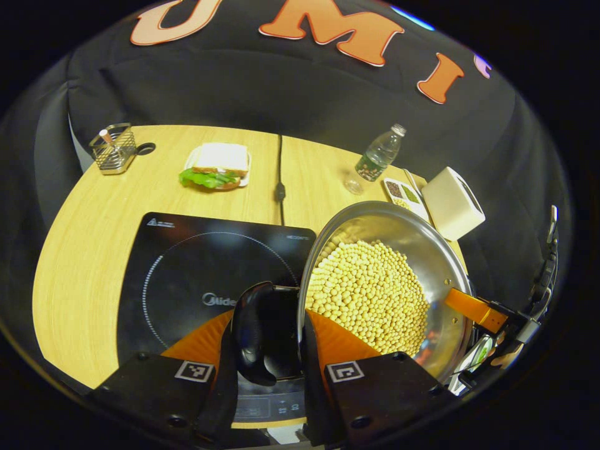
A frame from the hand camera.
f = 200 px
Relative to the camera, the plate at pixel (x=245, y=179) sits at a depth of 39cm.
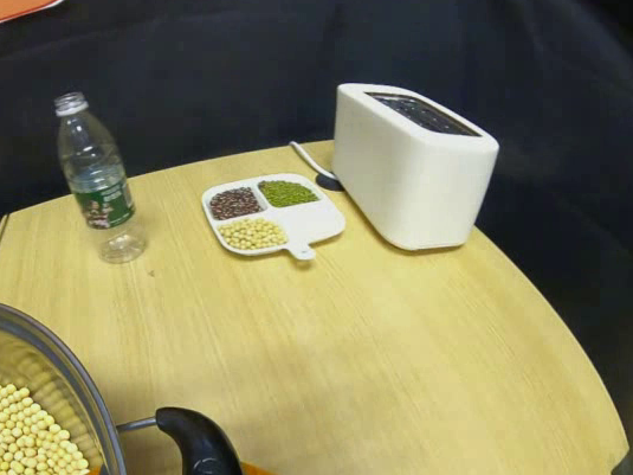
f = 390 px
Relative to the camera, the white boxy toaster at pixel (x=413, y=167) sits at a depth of 36cm.
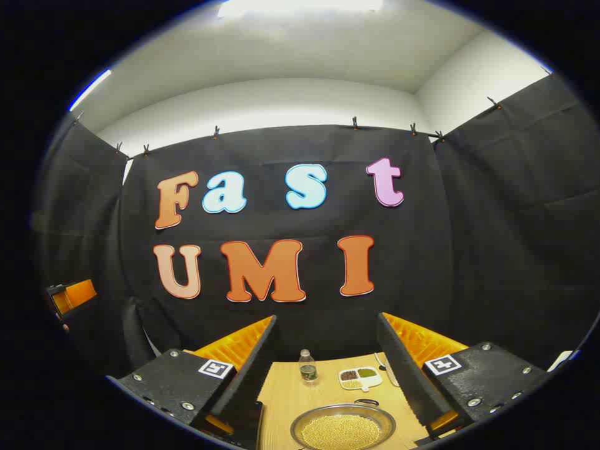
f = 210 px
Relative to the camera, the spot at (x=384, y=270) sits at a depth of 79cm.
